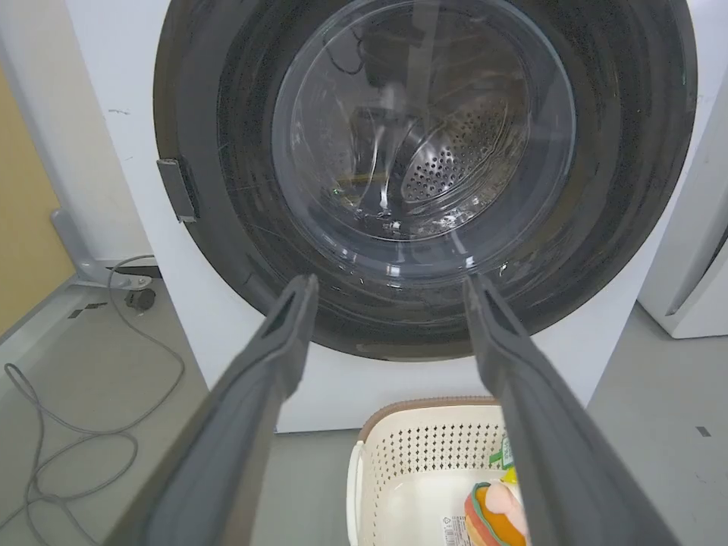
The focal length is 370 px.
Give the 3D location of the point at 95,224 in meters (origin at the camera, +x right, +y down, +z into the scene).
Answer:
(-0.703, -0.126, 1.013)

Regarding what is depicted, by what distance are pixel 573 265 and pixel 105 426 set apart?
830 mm

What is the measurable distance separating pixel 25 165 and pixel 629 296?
120.5cm

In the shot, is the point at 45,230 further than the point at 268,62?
Yes

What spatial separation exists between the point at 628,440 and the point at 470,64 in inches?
25.67

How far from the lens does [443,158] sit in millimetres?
427

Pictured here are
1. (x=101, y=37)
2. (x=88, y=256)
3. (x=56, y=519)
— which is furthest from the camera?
(x=88, y=256)

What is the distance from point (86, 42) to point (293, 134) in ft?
0.62

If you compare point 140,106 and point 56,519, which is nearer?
point 140,106

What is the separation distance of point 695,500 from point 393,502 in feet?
1.50

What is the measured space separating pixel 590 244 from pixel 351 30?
1.071ft

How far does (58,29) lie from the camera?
750mm

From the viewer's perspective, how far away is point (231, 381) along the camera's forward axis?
77 mm

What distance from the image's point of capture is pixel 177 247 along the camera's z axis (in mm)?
435

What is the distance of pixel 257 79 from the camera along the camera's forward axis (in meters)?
0.34

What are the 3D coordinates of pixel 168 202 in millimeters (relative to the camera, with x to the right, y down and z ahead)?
(-204, -74, 403)

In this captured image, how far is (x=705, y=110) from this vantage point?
33.1cm

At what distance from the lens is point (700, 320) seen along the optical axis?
2.362 feet

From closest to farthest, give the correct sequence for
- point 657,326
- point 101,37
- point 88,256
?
point 101,37 → point 657,326 → point 88,256

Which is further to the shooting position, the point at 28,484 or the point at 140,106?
the point at 28,484

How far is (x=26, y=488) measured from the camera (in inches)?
24.50

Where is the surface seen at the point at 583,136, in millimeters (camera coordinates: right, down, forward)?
(220, -138, 350)

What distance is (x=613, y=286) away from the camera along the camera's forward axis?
45.7cm
